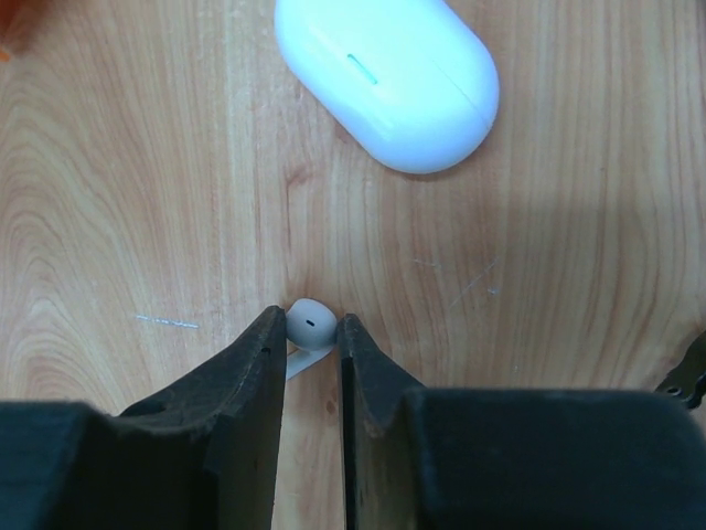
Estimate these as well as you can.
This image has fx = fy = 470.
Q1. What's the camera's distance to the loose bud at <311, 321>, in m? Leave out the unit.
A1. 0.146

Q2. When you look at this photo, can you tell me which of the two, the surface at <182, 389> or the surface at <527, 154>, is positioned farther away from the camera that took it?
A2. surface at <527, 154>

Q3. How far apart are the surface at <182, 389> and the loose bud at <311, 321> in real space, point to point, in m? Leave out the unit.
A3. 0.064

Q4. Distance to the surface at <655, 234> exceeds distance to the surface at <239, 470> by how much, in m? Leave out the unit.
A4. 0.063

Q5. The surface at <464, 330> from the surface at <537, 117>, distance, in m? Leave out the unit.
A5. 0.067

